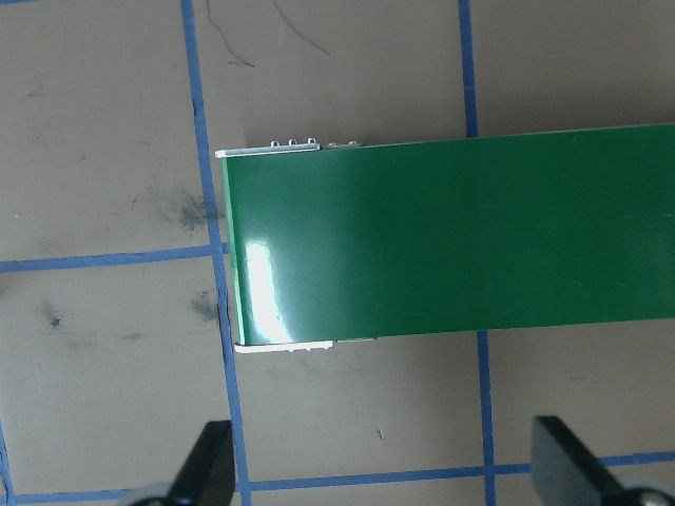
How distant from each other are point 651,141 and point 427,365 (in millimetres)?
262

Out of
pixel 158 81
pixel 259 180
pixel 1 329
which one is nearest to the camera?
pixel 259 180

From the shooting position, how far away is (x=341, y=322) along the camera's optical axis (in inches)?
15.16

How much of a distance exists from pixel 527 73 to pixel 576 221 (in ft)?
0.475

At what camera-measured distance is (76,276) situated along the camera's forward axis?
0.460 m

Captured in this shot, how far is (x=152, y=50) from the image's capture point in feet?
1.419

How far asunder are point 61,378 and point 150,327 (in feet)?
0.343

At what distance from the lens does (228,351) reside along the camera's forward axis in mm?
464

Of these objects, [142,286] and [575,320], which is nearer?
[575,320]

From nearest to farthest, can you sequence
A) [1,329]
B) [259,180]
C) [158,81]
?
1. [259,180]
2. [158,81]
3. [1,329]

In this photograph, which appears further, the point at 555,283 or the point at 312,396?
the point at 312,396

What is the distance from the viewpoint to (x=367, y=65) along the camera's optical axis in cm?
43.0

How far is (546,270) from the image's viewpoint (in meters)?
0.378

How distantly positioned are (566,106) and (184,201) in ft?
1.160

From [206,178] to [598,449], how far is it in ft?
1.481

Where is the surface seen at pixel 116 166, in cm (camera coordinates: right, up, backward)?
(-20.8, 7.7, -44.6)

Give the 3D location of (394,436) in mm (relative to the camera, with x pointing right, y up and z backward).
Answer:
(50, -180, -470)

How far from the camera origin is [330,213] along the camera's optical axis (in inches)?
14.83

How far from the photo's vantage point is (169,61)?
43.3 centimetres

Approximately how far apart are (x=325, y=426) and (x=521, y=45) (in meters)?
0.392

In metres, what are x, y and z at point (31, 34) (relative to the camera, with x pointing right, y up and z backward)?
(-0.280, 0.194, -0.433)

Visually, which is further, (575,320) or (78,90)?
(78,90)

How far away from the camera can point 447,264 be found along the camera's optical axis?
379 millimetres
